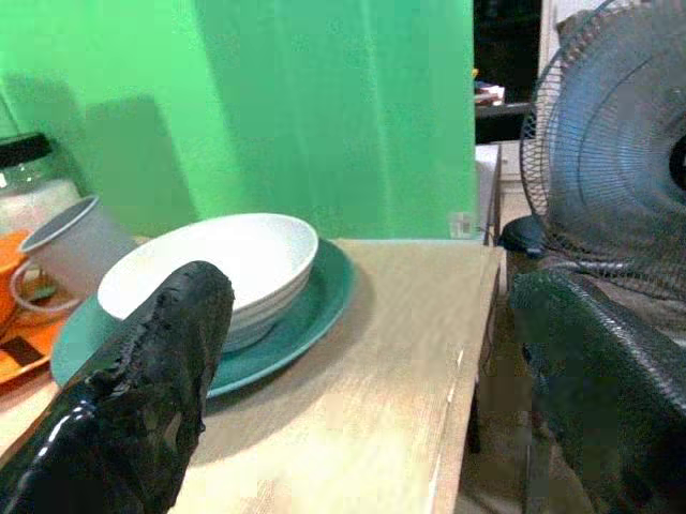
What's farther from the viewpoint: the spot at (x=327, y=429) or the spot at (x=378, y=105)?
The spot at (x=378, y=105).
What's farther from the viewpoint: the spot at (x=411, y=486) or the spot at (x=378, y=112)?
The spot at (x=378, y=112).
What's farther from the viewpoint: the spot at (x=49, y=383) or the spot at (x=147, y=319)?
The spot at (x=49, y=383).
